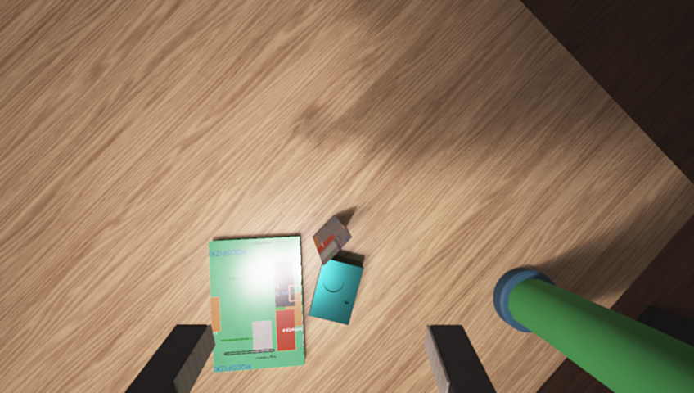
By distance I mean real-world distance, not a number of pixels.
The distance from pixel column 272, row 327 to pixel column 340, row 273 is 4.8 in.
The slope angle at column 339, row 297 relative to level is 0 deg.
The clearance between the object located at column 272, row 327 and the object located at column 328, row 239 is 0.6 in.
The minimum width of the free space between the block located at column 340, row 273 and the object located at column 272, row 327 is 0.4 in.
